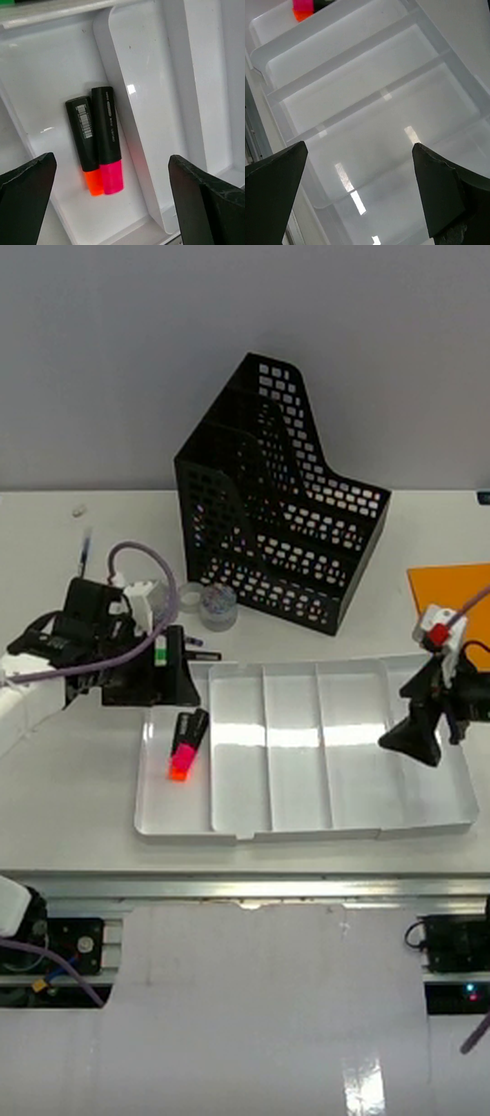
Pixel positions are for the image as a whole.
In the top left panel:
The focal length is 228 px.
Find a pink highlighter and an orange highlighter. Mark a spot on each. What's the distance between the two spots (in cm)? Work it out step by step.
Pink highlighter: at (108, 143), depth ≈ 22.5 cm
Orange highlighter: at (91, 149), depth ≈ 22.5 cm
Offset in the image plane ≈ 1.8 cm
Depth offset = 22.5 − 22.5 = 0.0 cm
Total distance = √(offset in the image plane² + depth offset²) = √(1.8² + 0.0²) = 1.8 cm
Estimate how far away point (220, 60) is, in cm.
28.4
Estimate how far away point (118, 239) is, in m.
0.293
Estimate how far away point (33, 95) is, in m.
0.203
